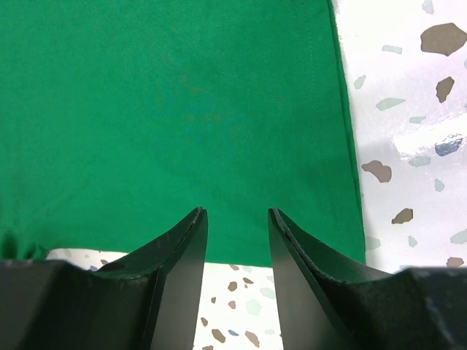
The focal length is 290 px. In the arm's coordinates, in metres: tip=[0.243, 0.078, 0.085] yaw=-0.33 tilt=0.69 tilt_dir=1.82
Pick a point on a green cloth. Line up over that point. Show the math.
Green cloth: at (148, 111)
Going straight down, the gripper lands at: (278, 175)
Offset right in the image ~ -0.112 m
Offset up in the image ~ 0.044 m
Image right, in the arm's axes = (cos(yaw), sin(yaw)) = (cos(-0.33), sin(-0.33)) = (0.946, -0.324)
Image up, in the arm's axes = (-sin(yaw), cos(yaw)) = (0.324, 0.946)
Move = offset right * image right + offset up * image up = -0.112 * (0.946, -0.324) + 0.044 * (0.324, 0.946) = (-0.092, 0.078) m
Goal = tip + move = (0.243, 0.078) + (-0.092, 0.078) = (0.151, 0.156) m
Distance to move = sqrt((-0.092)**2 + 0.078**2) = 0.121 m
Lined up before moving (within 0.02 m)? 0.121 >= 0.02, so no
